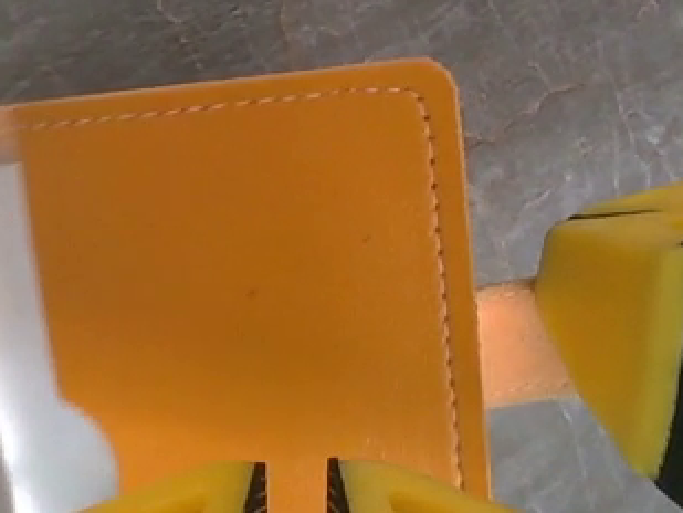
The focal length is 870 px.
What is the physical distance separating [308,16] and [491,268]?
72mm

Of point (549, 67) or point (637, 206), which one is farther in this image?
point (549, 67)

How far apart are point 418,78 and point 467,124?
82mm

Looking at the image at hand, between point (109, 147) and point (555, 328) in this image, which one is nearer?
point (109, 147)

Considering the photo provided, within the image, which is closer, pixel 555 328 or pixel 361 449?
pixel 361 449

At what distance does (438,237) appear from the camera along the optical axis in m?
0.113

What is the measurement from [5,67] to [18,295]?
3.6cm

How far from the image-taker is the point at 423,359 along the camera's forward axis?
0.118 m

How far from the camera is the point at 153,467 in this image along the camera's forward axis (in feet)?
0.422

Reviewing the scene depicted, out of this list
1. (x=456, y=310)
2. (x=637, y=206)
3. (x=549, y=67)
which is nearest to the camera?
(x=456, y=310)

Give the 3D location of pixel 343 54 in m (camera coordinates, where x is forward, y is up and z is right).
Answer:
(0.166, 0.039, 0.000)

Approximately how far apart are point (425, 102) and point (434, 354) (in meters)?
0.033

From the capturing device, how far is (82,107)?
4.51 inches

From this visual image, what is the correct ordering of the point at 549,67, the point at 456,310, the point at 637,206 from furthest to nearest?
1. the point at 549,67
2. the point at 637,206
3. the point at 456,310

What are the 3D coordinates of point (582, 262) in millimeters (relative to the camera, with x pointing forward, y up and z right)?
(133, -1, 36)

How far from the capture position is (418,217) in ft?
0.369

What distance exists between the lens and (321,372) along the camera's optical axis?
0.120 m

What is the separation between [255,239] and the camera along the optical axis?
11.6cm

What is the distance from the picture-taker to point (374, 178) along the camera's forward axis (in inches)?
4.39

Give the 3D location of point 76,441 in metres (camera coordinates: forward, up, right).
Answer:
(0.128, -0.027, -0.039)

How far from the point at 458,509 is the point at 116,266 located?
61 millimetres

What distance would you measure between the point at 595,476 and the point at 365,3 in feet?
0.440

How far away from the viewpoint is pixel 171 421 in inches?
4.94
